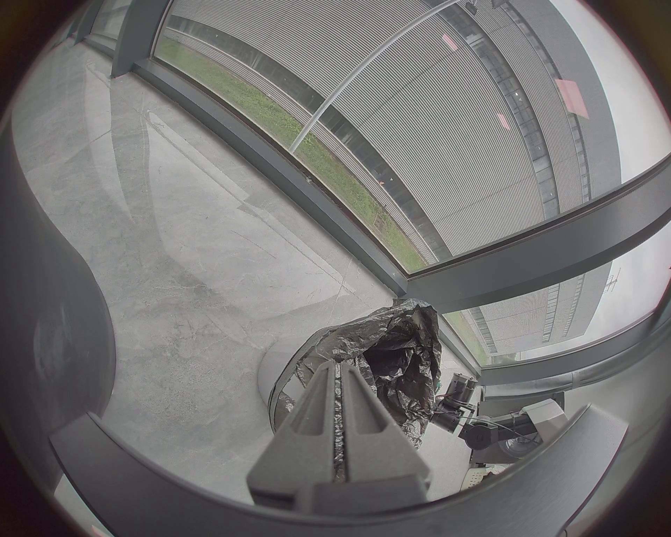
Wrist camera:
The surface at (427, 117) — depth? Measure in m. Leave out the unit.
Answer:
0.331
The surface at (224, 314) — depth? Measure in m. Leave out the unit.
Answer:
0.307
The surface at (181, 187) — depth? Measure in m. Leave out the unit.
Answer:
0.296
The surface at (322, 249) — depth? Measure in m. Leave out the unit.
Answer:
0.520
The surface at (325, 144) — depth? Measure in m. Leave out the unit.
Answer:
0.448
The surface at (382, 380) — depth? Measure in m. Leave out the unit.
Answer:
0.242
